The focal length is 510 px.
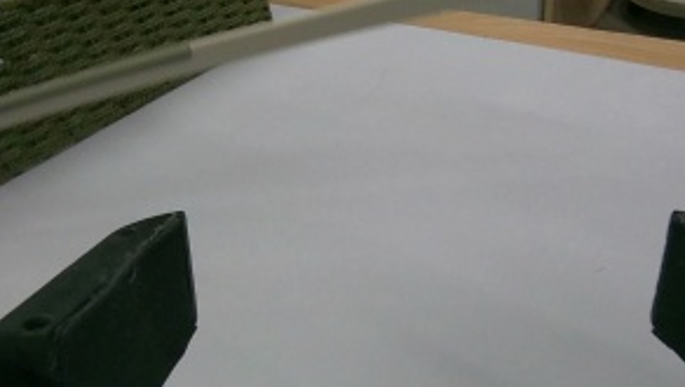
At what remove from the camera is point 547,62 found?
0.414 meters

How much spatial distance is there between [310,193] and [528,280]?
0.494 feet

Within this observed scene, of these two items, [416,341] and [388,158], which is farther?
[388,158]

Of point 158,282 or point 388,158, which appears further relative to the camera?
point 388,158

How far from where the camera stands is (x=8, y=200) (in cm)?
39.9

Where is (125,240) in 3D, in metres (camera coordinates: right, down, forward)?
(-0.034, 0.007, 0.081)

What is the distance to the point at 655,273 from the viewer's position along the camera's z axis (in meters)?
0.240

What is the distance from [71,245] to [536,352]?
29.1cm

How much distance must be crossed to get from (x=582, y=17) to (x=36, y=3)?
67.14 inches

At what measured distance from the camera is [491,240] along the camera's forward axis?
0.909 ft

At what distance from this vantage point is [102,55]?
0.439 metres

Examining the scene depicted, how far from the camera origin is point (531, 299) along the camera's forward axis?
0.243m

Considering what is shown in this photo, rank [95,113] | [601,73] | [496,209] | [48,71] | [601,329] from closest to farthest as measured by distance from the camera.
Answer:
[601,329], [496,209], [601,73], [48,71], [95,113]

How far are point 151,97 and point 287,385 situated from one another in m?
0.339

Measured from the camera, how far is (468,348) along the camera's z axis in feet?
0.754

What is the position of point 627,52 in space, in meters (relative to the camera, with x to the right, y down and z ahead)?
(0.255, -0.126, 0.439)

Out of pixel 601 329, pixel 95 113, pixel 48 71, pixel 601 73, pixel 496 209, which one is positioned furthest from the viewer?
pixel 95 113

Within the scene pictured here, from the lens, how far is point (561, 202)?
289 mm

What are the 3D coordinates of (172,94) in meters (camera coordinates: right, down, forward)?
(-0.158, -0.092, 0.490)

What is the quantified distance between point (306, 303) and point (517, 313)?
0.350 ft

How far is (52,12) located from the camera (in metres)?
0.405

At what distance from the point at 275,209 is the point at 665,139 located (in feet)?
0.836

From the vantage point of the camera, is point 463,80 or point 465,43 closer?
point 463,80
